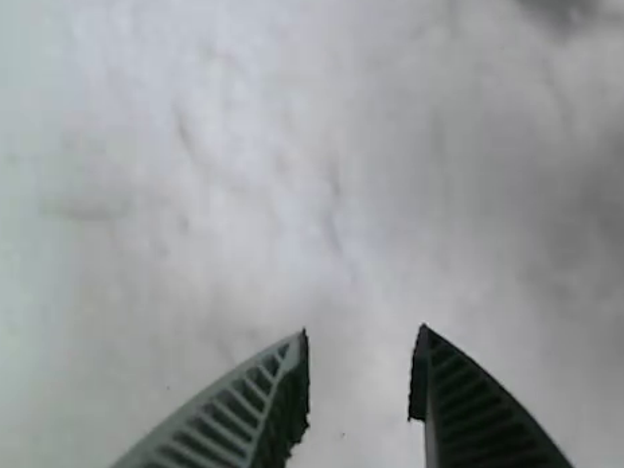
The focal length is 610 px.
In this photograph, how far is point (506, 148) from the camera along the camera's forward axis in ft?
0.47

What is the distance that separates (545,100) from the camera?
0.466 feet

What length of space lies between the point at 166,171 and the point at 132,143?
1.3 centimetres

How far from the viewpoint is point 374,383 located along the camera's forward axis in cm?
15.1

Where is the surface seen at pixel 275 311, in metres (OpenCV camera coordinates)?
(-0.010, 0.020, 0.158)

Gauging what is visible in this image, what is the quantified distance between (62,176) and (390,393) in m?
0.11

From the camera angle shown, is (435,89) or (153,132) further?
(153,132)

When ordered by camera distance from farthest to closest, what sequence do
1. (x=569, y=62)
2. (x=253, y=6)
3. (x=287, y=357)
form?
(x=253, y=6) > (x=569, y=62) > (x=287, y=357)

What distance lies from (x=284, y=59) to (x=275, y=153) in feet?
0.08

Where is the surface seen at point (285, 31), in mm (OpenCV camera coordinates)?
(-7, -53, 161)

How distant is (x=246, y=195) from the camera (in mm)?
162

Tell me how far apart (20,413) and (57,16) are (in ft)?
0.38

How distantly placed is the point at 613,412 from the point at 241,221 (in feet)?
0.33

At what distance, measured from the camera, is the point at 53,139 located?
0.590ft

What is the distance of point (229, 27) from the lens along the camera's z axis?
0.17 m

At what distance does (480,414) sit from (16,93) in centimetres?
15.8

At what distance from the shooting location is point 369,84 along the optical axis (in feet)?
0.51

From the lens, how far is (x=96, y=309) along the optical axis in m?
0.17

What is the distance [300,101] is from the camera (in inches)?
6.27

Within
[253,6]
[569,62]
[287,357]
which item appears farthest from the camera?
[253,6]

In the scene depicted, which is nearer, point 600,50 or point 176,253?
point 600,50

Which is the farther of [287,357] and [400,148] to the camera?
[400,148]

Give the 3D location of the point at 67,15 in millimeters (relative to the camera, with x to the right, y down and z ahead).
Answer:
(-71, -63, 180)
